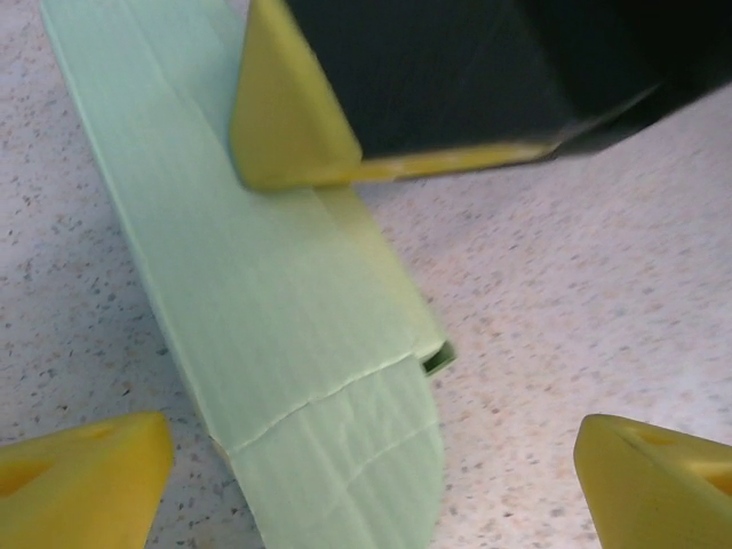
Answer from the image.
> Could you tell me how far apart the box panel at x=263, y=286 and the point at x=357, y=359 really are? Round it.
2 centimeters
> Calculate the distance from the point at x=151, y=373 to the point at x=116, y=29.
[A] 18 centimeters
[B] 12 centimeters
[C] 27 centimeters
[B]
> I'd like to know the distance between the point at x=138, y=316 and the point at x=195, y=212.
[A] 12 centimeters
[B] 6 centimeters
[A]
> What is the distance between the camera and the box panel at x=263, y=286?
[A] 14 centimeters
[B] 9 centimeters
[B]
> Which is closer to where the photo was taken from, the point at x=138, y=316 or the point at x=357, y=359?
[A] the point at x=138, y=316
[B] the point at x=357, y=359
[B]
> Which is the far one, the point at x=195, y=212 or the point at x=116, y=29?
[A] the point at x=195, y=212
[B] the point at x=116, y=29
[B]
